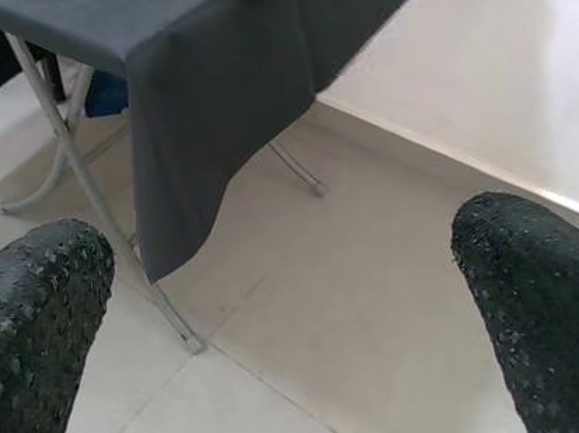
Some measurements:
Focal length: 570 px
For my depth test, please say which of the surface at [173, 128] and the surface at [42, 307] is the farther object.

the surface at [173, 128]

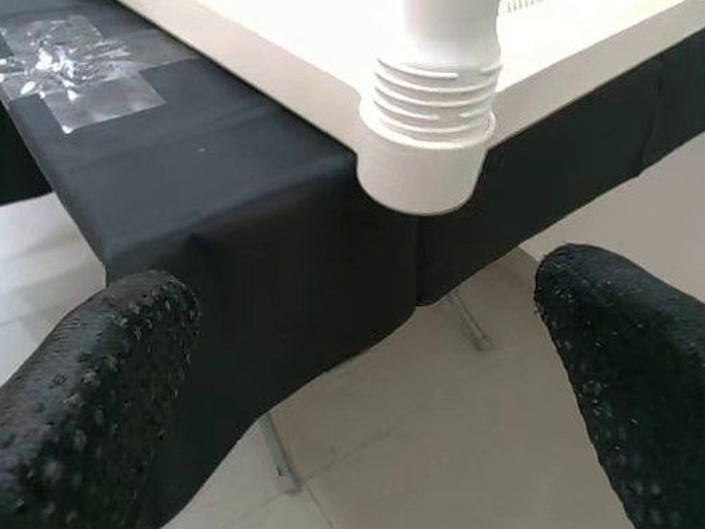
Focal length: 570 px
For my depth test, please say which of the surface at [276, 337] and the surface at [666, 84] is the farther object.

the surface at [666, 84]

